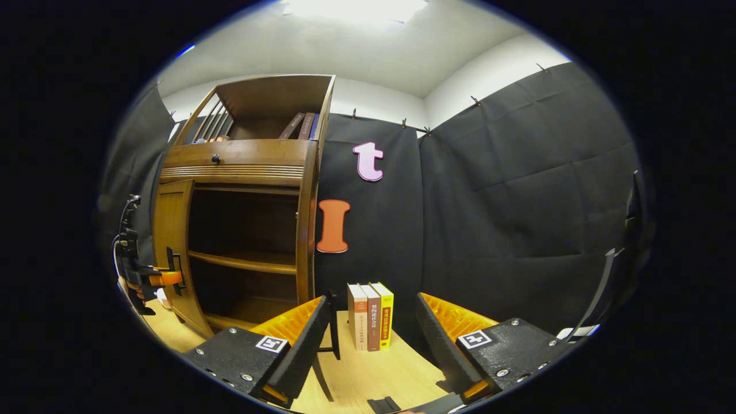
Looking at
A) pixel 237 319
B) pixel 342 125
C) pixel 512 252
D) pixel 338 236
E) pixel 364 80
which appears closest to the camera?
pixel 237 319

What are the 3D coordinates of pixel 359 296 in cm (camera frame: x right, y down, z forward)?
(-2.9, 28.7, 48.4)

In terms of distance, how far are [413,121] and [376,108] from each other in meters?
0.487

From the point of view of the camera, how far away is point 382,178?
1.086 m

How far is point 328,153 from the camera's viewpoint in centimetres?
100.5

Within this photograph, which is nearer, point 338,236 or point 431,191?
point 338,236

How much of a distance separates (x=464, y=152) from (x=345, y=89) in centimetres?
190.2

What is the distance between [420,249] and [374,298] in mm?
634

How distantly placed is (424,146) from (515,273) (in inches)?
44.30

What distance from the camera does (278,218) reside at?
71.0cm

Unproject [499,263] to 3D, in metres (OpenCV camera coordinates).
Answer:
(0.541, 0.246, 0.594)

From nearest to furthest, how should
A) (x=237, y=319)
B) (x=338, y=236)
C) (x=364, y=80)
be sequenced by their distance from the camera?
(x=237, y=319) → (x=338, y=236) → (x=364, y=80)

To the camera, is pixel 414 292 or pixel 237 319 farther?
pixel 414 292

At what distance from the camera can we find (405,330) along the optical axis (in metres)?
0.901

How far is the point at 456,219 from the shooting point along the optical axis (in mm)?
891

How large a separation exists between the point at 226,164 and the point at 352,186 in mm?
706

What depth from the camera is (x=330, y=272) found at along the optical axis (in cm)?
90.5

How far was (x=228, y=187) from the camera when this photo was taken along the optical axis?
1.260 ft

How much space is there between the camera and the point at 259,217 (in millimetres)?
685

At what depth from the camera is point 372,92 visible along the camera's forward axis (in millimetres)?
1963

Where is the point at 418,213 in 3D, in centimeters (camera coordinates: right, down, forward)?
(30.2, 1.4, 109.1)

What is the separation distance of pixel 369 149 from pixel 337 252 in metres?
0.730
